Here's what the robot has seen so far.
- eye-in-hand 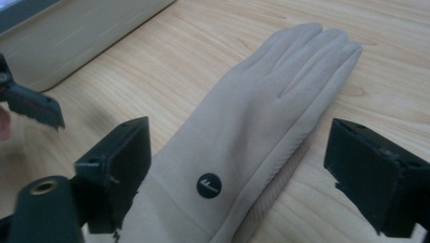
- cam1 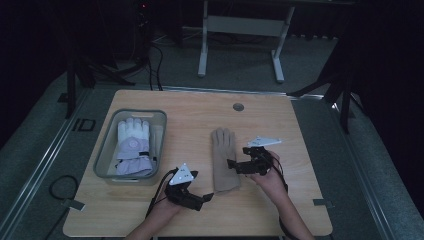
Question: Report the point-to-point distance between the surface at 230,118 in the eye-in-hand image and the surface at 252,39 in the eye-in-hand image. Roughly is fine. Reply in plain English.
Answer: Roughly 0.13 meters in a straight line.

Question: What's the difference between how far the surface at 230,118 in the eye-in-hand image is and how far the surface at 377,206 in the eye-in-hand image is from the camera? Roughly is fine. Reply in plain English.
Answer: Looks like 0.10 meters.

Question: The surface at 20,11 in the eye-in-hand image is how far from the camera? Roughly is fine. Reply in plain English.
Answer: I'd estimate 0.21 meters.

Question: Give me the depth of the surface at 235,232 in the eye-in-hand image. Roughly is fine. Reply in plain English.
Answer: I'd estimate 0.15 meters.

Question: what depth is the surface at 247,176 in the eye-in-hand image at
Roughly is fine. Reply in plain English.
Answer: Close to 0.16 meters.

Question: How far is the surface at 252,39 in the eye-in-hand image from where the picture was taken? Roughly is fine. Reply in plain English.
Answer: About 0.25 meters from the camera.

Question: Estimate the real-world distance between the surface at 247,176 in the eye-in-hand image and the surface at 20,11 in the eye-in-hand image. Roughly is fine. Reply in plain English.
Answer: 0.25 meters

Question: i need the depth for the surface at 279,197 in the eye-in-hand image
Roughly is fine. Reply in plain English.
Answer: It's about 0.16 meters away.

